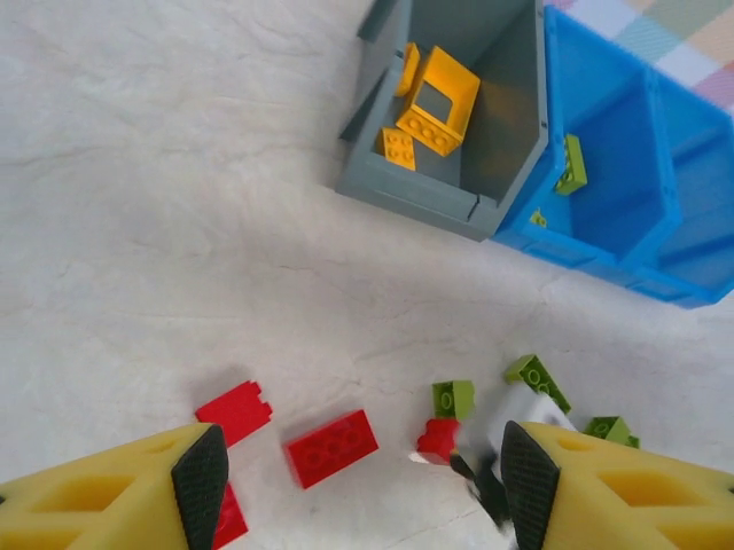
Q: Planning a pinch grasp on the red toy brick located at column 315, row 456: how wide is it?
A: 0.032 m
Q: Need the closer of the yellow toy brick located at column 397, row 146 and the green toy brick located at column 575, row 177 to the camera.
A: The yellow toy brick
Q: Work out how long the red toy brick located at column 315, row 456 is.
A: 0.064 m
